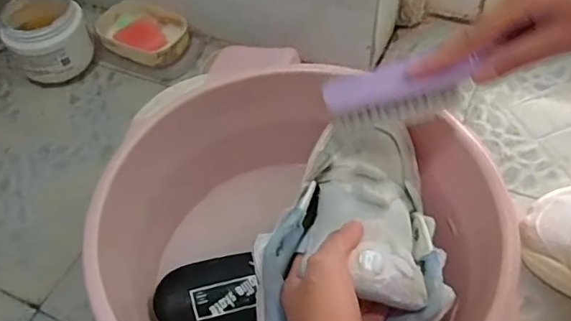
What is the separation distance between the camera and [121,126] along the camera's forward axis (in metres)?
0.624

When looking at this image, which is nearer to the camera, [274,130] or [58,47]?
[274,130]

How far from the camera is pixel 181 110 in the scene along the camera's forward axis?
473mm

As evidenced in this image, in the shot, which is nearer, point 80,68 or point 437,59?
point 437,59

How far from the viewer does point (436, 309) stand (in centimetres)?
36.5

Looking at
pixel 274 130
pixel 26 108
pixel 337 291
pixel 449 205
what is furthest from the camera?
pixel 26 108

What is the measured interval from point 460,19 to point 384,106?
397 mm

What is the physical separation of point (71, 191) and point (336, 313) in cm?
37.8

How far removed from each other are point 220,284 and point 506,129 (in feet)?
1.176

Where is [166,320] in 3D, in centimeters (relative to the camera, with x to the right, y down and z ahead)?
(-9.7, 13.1, 43.6)

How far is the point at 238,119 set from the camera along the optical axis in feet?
1.647

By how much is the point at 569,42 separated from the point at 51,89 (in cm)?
57.7

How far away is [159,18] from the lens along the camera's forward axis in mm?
731

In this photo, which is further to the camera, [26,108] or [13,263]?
[26,108]

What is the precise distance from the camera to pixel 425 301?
0.363m

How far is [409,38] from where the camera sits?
2.330 feet

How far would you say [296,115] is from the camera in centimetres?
51.1

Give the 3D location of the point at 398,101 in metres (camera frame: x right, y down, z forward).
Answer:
(0.080, -0.042, 0.388)

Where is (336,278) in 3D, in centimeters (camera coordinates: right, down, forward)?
(3.1, 7.2, 33.1)

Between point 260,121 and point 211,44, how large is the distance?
24.5 cm

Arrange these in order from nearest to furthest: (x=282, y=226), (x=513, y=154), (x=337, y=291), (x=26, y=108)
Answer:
1. (x=337, y=291)
2. (x=282, y=226)
3. (x=513, y=154)
4. (x=26, y=108)

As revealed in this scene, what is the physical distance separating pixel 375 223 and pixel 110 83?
43.3 cm

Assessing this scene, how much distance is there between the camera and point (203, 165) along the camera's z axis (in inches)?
19.96
